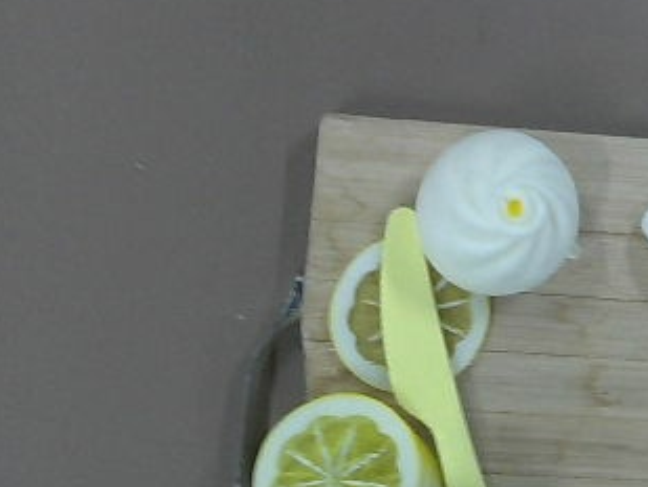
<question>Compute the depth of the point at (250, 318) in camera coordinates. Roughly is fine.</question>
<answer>0.38 m</answer>
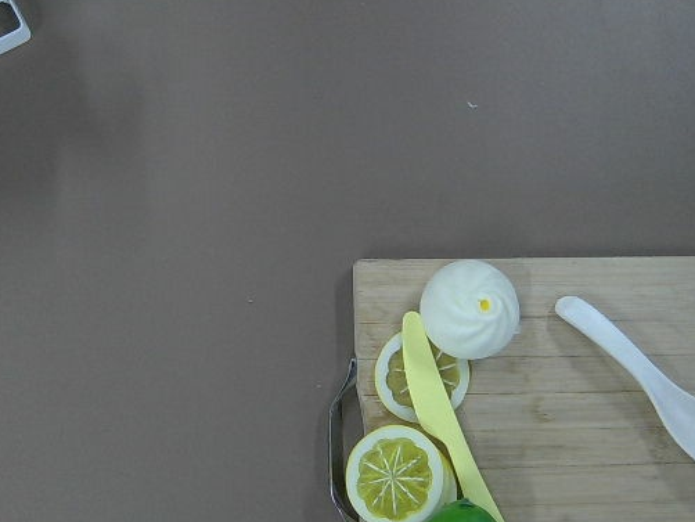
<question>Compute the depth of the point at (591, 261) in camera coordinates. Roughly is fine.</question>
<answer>0.42 m</answer>
